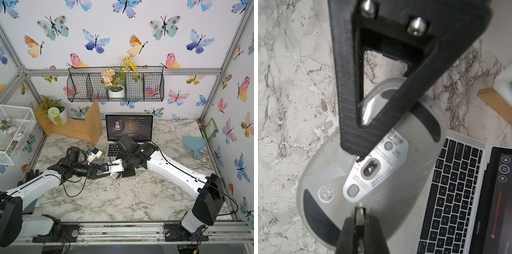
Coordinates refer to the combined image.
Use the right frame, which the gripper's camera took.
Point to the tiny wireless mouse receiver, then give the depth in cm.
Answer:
[359, 211], 9.1 cm

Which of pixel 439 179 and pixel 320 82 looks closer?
pixel 320 82

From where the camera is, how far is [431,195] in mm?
329

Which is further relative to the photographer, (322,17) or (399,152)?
(322,17)

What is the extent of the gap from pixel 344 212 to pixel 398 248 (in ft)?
0.845

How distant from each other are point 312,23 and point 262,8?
0.231 ft

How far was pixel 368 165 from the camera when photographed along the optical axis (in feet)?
0.306

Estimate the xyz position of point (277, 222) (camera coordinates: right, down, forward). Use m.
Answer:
(-0.154, 0.129, 0.228)

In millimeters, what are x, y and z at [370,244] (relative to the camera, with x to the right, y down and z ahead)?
(-7, 46, 73)

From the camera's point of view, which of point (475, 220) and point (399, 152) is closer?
point (399, 152)

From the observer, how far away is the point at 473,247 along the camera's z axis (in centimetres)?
36.2

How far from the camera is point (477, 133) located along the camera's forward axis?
38.7 cm

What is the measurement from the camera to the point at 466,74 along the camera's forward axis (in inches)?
14.79

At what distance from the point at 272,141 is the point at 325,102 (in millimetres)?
93

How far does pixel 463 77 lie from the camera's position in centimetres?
37.3

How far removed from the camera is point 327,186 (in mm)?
91

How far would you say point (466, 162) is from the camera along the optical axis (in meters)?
0.364

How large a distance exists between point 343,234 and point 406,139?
0.172 ft
